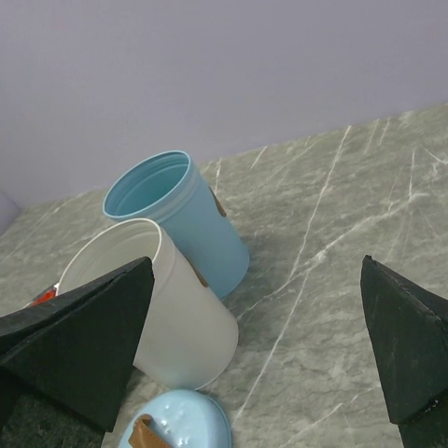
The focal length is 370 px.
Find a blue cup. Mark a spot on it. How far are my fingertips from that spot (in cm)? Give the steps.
Where the fingertips would meet: at (254, 267), depth ≈ 14.9 cm
Blue cup: at (190, 221), depth ≈ 38.6 cm
Ahead = object depth − fingertip depth = 38.6 − 14.9 = 23.7 cm
Right of the fingertips ≈ -7.5 cm
Down from the fingertips ≈ -1.9 cm
Distance = √(ahead² + right² + down²) = √(23.7² + (-7.5)² + (-1.9)²) = 24.9 cm
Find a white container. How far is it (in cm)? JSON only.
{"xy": [189, 340], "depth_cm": 33.6}
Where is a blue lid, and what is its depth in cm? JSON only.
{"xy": [189, 419], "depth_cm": 32.4}
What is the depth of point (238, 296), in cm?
43.9
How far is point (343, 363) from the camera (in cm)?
33.7
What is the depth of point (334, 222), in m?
0.465
